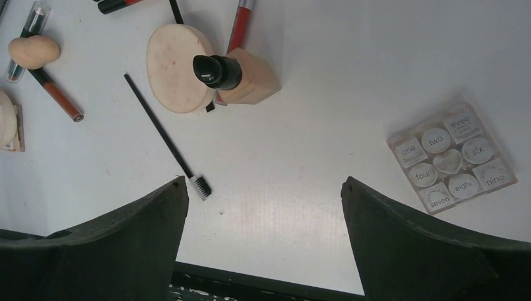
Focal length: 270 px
**Question:** To set a block down between the thin black brush located at column 200, row 184 and the small palette located at column 456, row 169 in the image, which side of the thin black brush located at column 200, row 184 should it go on, right or left? Answer in JSON.
**Answer:** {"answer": "right"}

**Question:** In the camera image, which side of the small palette located at column 456, row 169, left or right, is the one nearer the gripper? Answer in JSON.
**Answer:** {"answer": "left"}

